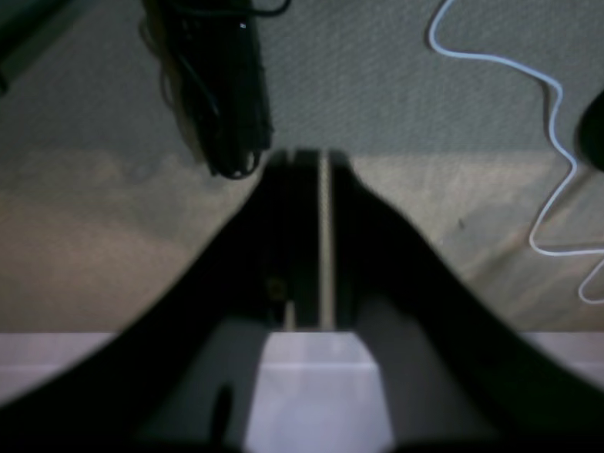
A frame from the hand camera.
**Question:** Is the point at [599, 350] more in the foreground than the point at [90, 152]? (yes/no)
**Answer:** no

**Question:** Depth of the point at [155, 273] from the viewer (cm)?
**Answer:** roughly 96.4 centimetres

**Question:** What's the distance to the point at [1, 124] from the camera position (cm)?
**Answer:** roughly 68.6 centimetres

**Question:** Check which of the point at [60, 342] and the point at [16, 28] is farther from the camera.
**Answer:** the point at [60, 342]

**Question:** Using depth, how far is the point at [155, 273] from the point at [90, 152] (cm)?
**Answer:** roughly 33.2 centimetres

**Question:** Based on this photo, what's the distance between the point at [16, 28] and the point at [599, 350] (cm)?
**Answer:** roughly 145.0 centimetres

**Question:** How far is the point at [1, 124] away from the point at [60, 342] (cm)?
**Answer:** roughly 66.2 centimetres

